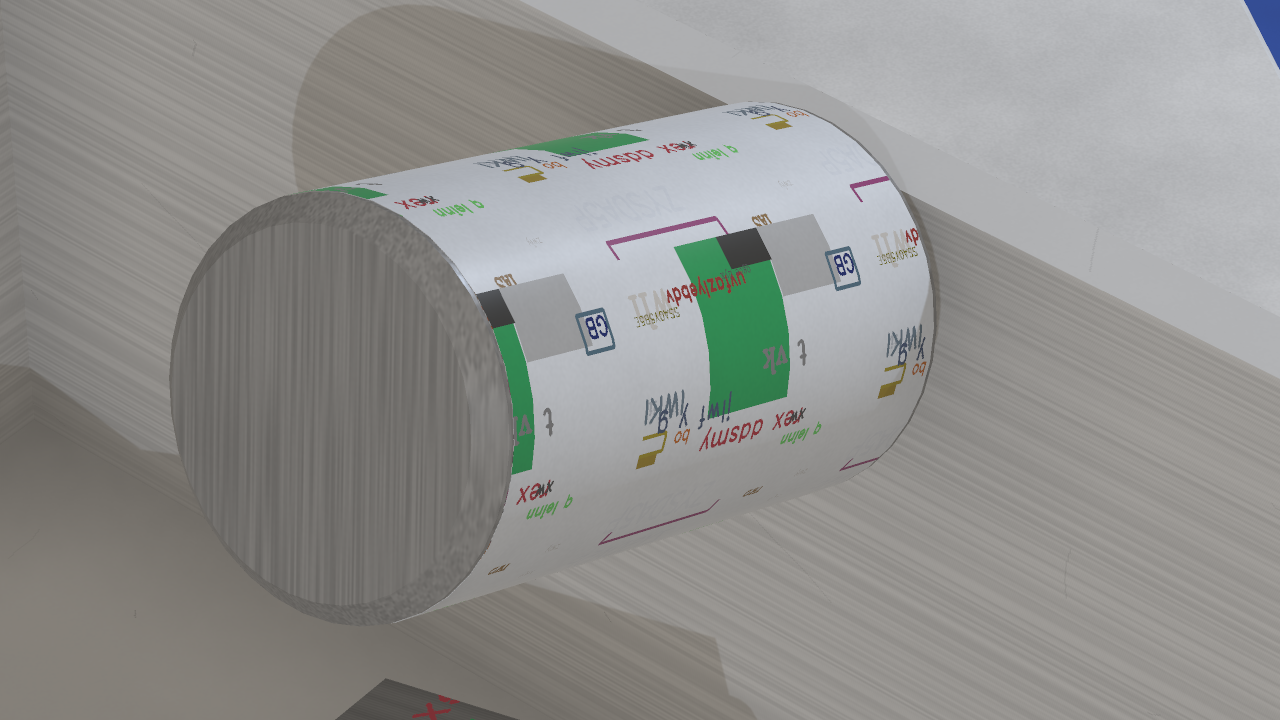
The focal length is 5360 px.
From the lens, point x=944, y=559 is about 92.2 centimeters away.
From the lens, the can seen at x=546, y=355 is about 79.1 centimeters away.
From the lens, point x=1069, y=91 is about 117.9 centimeters away.
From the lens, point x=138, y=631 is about 104.0 centimeters away.
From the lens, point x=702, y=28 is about 119.4 centimeters away.
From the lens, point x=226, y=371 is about 80.9 centimeters away.
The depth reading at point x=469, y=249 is 79.1 centimeters.
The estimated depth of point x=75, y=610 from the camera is 104.4 centimeters.
